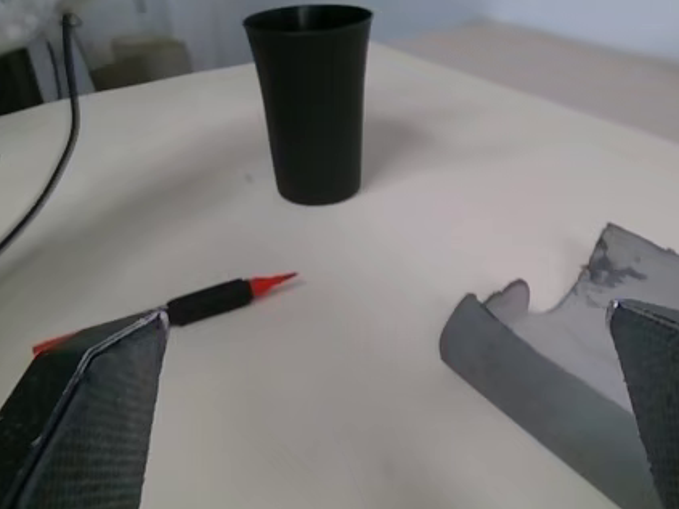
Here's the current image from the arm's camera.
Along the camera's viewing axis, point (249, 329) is 31.6 centimetres out.
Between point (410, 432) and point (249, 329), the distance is 10.4 centimetres.
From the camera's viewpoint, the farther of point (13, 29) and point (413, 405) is point (13, 29).
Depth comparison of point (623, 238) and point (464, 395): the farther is point (623, 238).
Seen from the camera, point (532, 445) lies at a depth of 24.2 centimetres.
